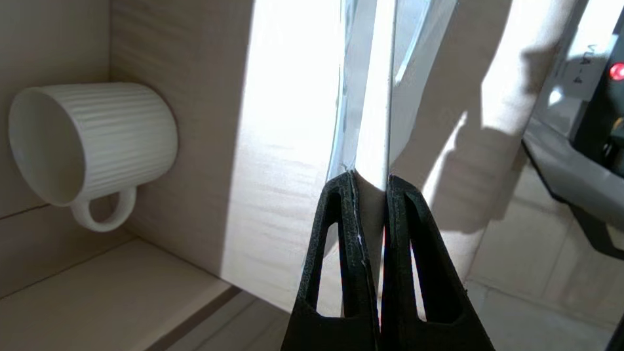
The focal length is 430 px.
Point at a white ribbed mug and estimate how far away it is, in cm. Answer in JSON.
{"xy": [89, 145], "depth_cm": 30.0}
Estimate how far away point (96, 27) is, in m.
0.369
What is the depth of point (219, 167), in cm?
37.0
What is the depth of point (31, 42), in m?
0.327
